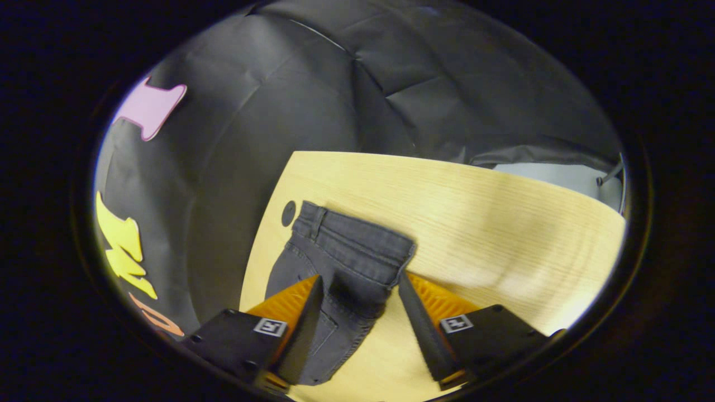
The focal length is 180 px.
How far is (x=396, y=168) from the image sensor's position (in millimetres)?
191

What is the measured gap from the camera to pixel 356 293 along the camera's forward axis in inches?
5.73

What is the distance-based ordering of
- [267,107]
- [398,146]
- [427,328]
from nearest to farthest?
[427,328]
[267,107]
[398,146]

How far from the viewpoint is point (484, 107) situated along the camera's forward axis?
20.05 inches

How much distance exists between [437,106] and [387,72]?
0.857 ft

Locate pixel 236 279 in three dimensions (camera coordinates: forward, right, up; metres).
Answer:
(0.433, -0.382, -0.263)

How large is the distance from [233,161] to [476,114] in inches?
35.32

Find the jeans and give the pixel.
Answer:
(340,263)

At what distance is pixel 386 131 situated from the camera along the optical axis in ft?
2.27

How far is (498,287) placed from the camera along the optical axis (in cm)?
8.7

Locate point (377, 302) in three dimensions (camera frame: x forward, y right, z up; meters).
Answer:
(0.134, 0.017, -0.093)

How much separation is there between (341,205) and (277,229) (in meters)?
0.20

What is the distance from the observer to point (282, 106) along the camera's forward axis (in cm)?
39.8

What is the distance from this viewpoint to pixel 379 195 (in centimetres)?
19.6

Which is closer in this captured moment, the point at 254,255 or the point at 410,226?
the point at 410,226

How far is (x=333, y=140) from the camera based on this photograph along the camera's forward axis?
540 millimetres

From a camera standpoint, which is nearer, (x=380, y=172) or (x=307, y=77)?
(x=380, y=172)

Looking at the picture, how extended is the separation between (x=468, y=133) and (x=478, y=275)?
84.1 cm
